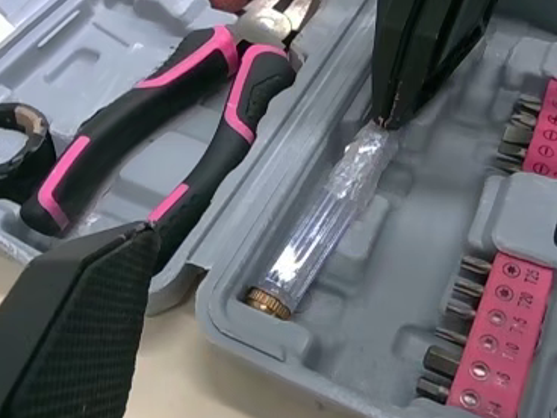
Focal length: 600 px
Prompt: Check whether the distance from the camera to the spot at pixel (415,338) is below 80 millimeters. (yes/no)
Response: no

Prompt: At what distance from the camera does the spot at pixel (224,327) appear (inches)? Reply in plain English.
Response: Seen from the camera, the spot at pixel (224,327) lies at a depth of 6.1 inches.

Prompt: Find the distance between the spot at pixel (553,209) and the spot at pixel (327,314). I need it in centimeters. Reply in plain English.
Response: The straight-line distance between the spot at pixel (553,209) and the spot at pixel (327,314) is 7.3 centimeters.

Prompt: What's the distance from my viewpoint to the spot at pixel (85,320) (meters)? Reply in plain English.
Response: The spot at pixel (85,320) is at a depth of 0.073 meters.

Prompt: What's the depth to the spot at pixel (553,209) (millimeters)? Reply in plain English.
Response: The spot at pixel (553,209) has a depth from the camera of 168 millimeters.

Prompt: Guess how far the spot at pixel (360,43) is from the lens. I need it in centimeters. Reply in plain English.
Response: In this image, the depth of the spot at pixel (360,43) is roughly 21.7 centimeters.

